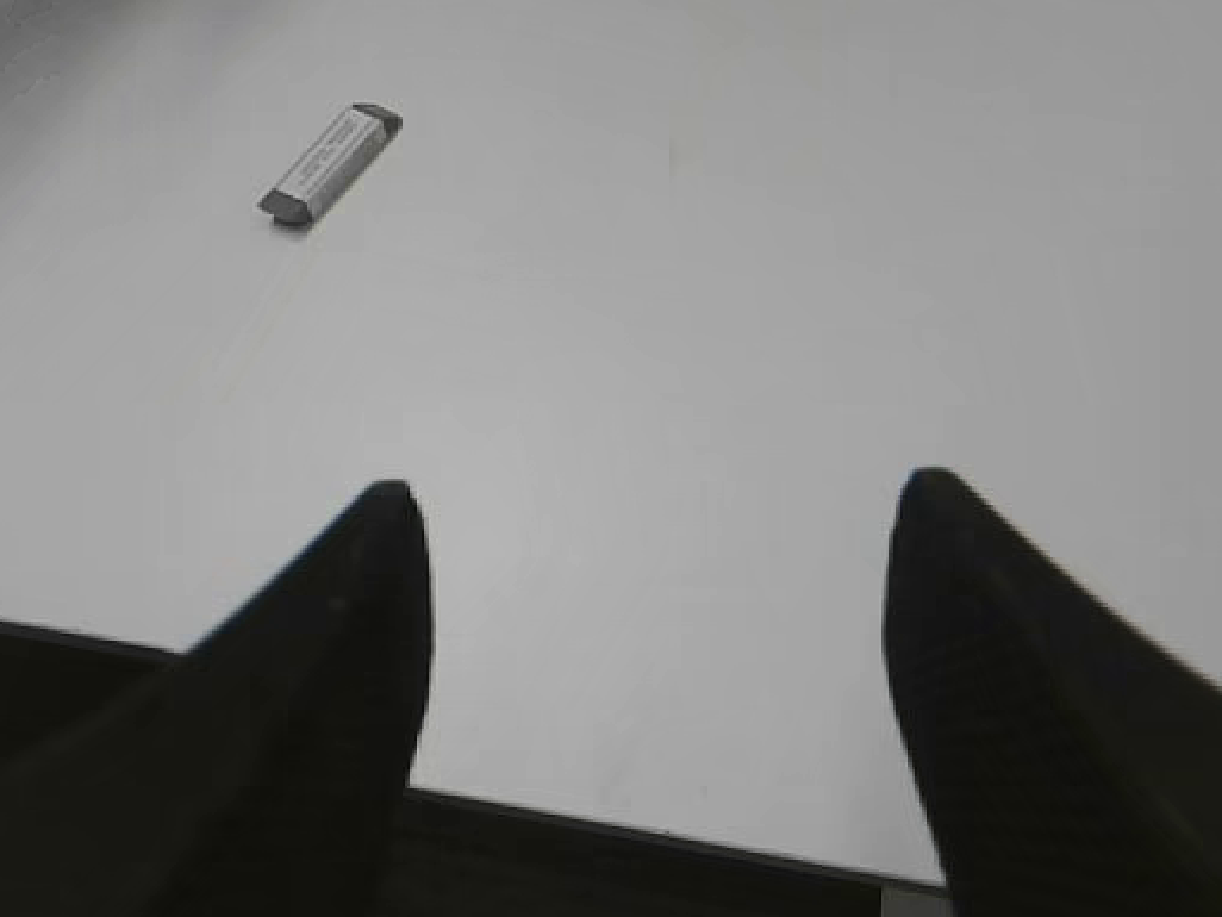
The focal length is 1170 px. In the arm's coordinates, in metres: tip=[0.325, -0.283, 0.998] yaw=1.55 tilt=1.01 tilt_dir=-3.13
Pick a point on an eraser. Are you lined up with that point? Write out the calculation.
Eraser: at (322, 175)
Going straight down, the gripper lands at: (700, 892)
Gap right in the image ≈ -0.127 m
Gap up in the image ≈ 0.233 m
Image right, in the arm's axes = (cos(yaw), sin(yaw)) = (cos(1.55), sin(1.55)) = (0.021, 1.000)
Image up, in the arm's axes = (-sin(yaw), cos(yaw)) = (-1.000, 0.021)
Move = gap right × image right + gap up × image up = -0.127 × (0.021, 1.000) + 0.233 × (-1.000, 0.021) = (-0.236, -0.122) m
Goal = tip + move = (0.325, -0.283) + (-0.236, -0.122) = (0.089, -0.405) m
Length of the move = √((-0.236)² + (-0.122)²) = 0.266 m
Lined up (within 0.02 m)? 0.266 ≥ 0.02, so no
